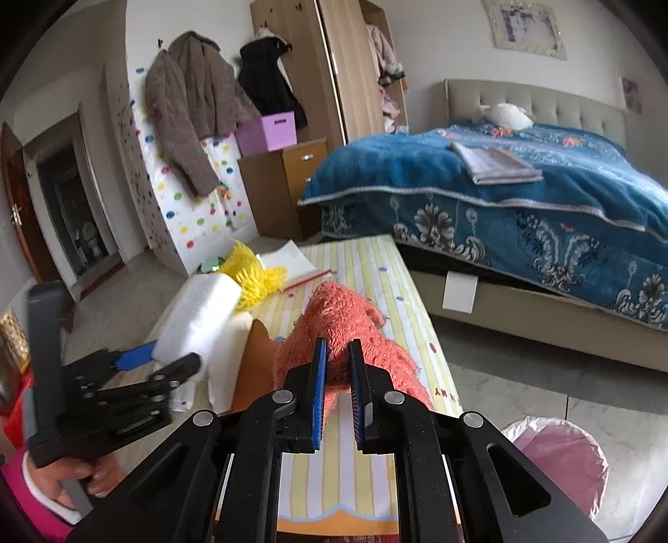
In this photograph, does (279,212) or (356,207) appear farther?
(279,212)

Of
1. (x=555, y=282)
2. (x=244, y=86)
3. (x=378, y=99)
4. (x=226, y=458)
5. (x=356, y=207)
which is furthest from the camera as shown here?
(x=378, y=99)

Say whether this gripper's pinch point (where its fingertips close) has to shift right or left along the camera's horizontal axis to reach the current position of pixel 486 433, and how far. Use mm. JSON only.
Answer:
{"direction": "right", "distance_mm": 42}

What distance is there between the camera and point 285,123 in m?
1.236

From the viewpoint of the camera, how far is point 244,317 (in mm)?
333

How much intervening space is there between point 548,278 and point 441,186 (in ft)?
0.933

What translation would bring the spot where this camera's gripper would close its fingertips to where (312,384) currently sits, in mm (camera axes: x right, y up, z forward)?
(-10, 2, -44)

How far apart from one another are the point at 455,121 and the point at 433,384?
2164mm

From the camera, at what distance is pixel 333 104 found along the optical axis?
120.5cm

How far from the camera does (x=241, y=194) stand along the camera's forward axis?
1481 millimetres

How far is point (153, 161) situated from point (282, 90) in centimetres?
85.1

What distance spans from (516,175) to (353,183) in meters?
0.316

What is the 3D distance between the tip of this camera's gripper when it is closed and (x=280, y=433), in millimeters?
66

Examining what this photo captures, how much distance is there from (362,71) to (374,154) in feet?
4.694

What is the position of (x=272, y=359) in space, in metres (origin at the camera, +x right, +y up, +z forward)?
(-0.067, -0.076, 0.248)

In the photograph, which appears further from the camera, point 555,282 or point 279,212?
point 279,212

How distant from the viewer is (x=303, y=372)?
0.092m

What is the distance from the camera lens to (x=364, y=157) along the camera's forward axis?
47.5 centimetres

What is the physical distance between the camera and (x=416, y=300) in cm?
34.9

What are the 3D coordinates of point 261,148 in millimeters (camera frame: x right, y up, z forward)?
(-425, 758, 1254)

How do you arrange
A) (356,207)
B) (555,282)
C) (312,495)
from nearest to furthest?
(312,495)
(555,282)
(356,207)

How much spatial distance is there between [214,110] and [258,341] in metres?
1.409

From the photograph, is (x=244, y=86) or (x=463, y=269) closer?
(x=463, y=269)

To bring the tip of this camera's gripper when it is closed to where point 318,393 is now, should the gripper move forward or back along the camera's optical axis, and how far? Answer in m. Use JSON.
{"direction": "back", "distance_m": 0.048}

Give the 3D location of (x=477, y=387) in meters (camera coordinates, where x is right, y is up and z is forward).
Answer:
(0.368, -0.271, 0.568)

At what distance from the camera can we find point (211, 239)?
4.550 ft

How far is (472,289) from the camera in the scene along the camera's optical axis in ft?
1.718
